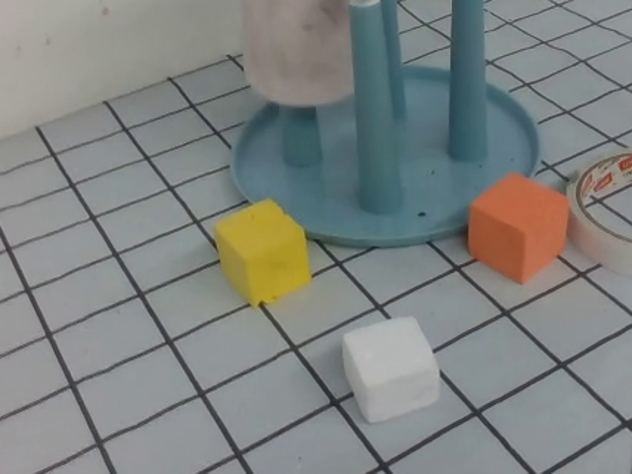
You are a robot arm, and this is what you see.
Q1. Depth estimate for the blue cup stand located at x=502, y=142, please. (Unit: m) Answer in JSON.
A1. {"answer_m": 0.550}

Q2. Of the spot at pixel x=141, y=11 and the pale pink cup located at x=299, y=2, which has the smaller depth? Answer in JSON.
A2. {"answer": "pale pink cup located at x=299, y=2"}

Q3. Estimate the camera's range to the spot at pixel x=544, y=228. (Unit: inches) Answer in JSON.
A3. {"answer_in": 17.2}

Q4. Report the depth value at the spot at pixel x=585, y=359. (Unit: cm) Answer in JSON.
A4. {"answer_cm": 40.8}

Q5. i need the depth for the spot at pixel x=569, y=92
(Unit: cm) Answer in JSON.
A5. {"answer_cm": 60.2}

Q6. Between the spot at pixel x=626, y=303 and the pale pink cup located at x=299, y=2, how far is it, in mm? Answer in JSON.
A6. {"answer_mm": 221}

